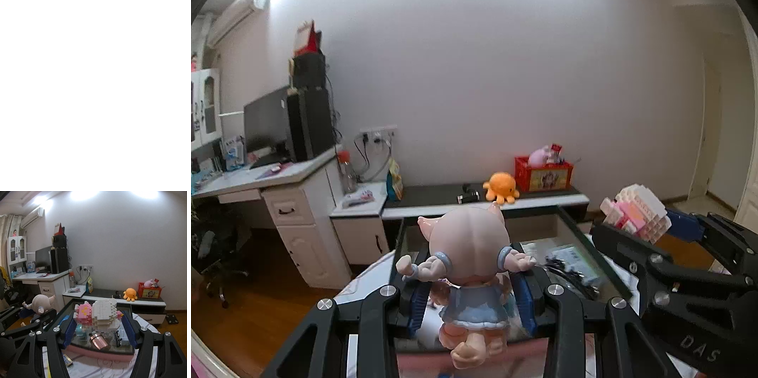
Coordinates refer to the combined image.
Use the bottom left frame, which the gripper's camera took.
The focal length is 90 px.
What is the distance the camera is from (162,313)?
34.31 inches

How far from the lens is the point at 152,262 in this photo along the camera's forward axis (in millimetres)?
1073

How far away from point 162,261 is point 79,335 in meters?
1.42

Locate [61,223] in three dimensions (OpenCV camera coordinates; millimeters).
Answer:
(-588, -1113, 1255)

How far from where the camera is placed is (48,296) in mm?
1117

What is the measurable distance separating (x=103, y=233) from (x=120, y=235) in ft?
0.83

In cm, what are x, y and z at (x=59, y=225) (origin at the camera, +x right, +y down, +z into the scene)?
(-52.1, -89.2, 104.1)

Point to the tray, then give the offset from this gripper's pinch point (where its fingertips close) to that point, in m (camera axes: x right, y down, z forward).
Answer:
(101, 353), offset (0.007, 0.125, 0.042)

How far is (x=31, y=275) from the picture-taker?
1.34 meters

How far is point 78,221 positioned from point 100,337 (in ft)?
5.09

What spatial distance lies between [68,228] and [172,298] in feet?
7.29

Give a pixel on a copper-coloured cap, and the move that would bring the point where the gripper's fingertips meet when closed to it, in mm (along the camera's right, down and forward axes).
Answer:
(99, 341), offset (5, 109, 77)

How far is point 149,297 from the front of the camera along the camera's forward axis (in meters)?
1.04

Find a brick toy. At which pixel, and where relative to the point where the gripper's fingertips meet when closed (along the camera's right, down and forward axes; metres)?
[99, 314], offset (-0.003, -0.012, -0.038)

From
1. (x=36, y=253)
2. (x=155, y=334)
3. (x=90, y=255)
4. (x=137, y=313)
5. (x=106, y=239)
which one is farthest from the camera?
(x=36, y=253)

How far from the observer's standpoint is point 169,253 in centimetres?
92.4

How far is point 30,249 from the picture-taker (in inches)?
65.42

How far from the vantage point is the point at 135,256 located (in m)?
1.13

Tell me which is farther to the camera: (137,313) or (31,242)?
(31,242)

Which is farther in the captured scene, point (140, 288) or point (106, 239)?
point (106, 239)
